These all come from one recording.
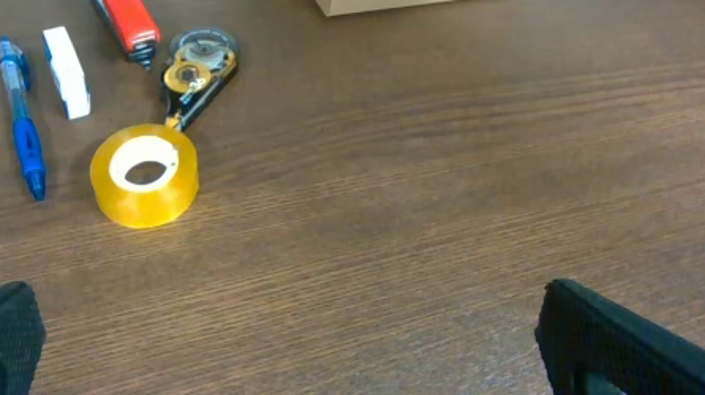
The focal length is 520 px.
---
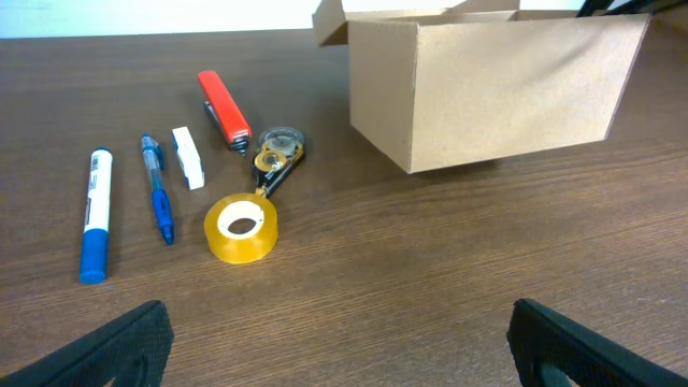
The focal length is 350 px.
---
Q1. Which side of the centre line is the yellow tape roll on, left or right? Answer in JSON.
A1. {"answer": "left"}

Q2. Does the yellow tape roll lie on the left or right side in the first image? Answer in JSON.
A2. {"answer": "left"}

